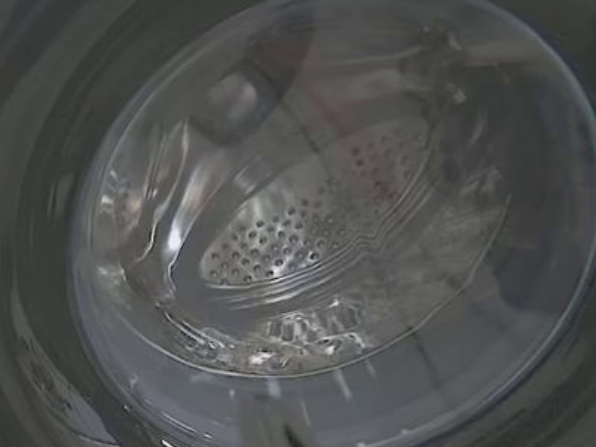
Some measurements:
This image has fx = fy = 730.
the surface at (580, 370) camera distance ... 461 mm
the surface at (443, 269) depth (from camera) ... 471 mm
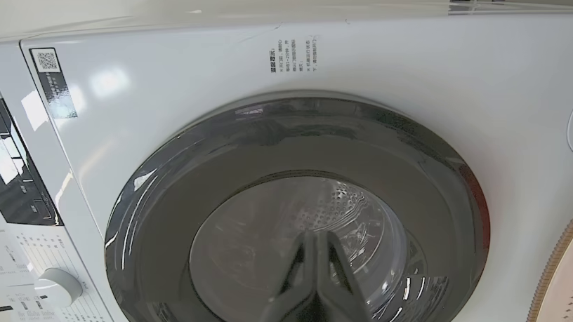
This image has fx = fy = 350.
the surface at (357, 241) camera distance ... 454 mm
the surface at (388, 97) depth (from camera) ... 328 mm
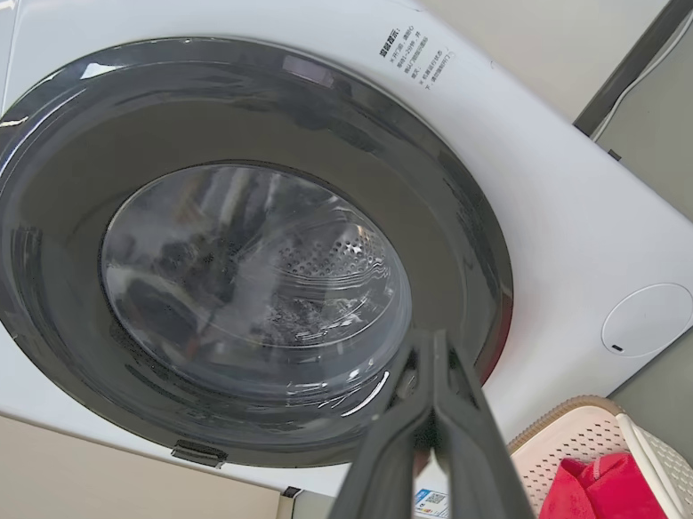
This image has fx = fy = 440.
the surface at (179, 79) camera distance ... 309 mm
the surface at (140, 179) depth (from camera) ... 362 mm
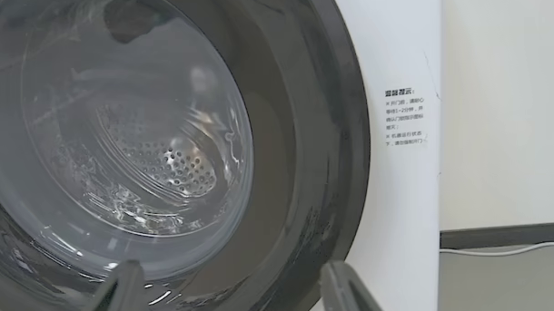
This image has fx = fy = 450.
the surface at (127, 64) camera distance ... 388 mm
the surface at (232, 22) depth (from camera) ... 320 mm
